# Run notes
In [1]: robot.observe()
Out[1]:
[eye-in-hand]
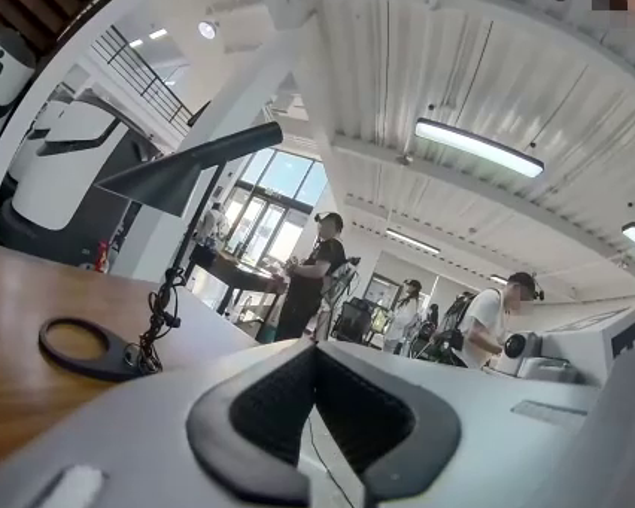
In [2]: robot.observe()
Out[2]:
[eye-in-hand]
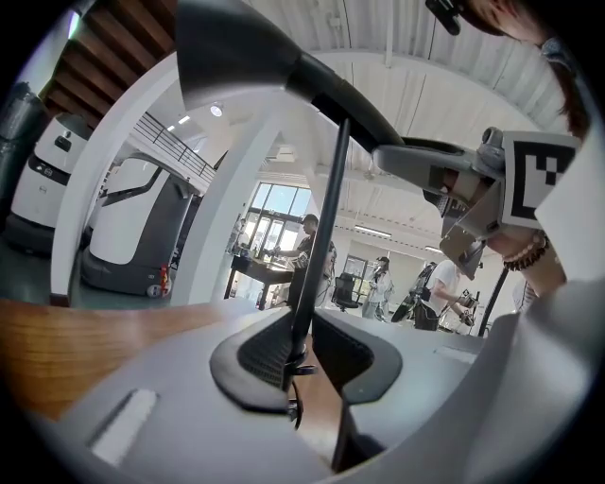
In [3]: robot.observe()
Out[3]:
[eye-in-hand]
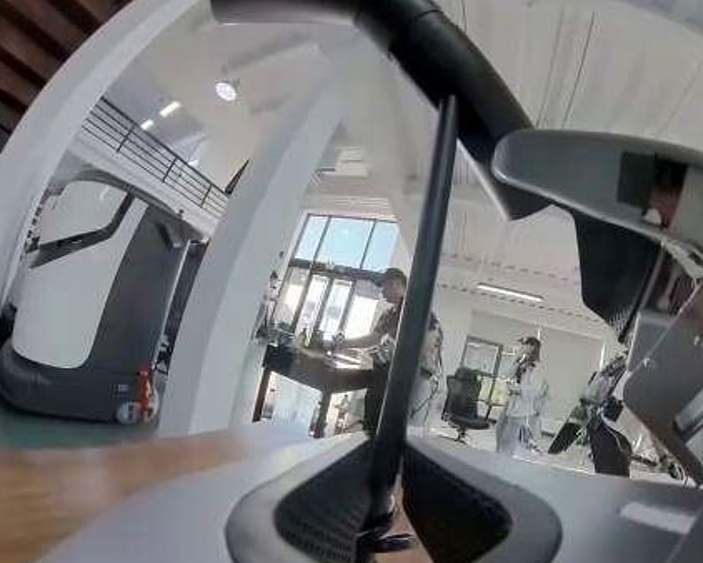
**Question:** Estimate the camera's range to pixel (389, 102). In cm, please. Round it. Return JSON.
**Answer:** {"estimate_cm": 186}

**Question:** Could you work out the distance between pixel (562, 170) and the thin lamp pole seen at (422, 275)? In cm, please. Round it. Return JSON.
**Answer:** {"estimate_cm": 7}

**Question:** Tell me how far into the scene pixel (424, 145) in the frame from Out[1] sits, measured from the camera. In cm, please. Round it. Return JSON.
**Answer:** {"estimate_cm": 232}

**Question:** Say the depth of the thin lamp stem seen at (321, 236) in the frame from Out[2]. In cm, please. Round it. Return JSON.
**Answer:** {"estimate_cm": 11}

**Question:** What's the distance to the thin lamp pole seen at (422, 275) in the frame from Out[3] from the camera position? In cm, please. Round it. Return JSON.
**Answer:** {"estimate_cm": 10}

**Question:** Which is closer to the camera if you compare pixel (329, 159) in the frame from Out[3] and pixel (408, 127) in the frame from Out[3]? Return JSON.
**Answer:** {"estimate": "pixel (408, 127) in the frame from Out[3]"}

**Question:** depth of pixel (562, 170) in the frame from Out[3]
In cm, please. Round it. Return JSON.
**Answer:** {"estimate_cm": 7}

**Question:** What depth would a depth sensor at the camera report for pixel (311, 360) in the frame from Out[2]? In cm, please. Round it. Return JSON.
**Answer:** {"estimate_cm": 39}

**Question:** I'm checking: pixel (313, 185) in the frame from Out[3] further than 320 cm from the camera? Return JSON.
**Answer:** {"estimate": true}

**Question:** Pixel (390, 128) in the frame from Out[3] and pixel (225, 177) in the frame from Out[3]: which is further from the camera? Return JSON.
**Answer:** {"estimate": "pixel (225, 177) in the frame from Out[3]"}

